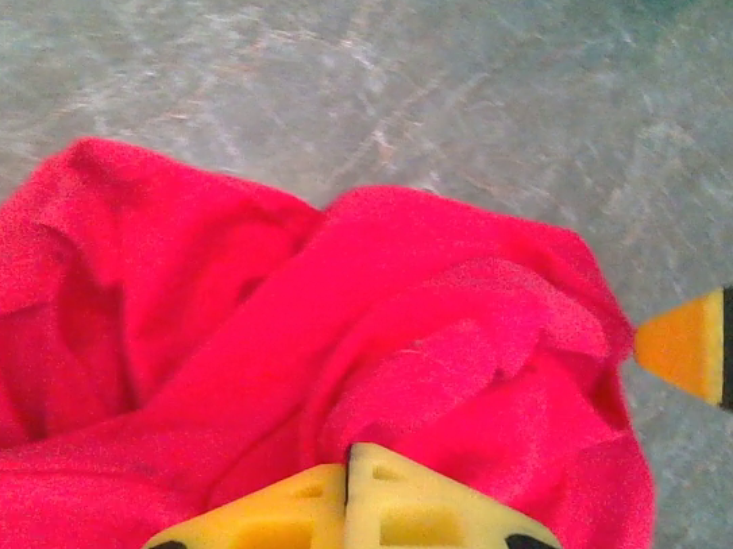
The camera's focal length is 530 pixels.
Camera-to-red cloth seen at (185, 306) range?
Roughly 17.7 centimeters from the viewpoint.
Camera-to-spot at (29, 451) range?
Roughly 14.6 centimeters from the viewpoint.
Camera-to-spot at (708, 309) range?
Roughly 16.5 centimeters from the viewpoint.
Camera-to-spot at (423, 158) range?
Roughly 25.0 centimeters from the viewpoint.
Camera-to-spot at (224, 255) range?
Roughly 18.5 centimeters from the viewpoint.
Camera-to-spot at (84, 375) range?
Roughly 16.2 centimeters from the viewpoint.
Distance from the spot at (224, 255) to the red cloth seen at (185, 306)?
Around 2.2 centimeters.
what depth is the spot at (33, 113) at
18.0 centimeters from the camera.
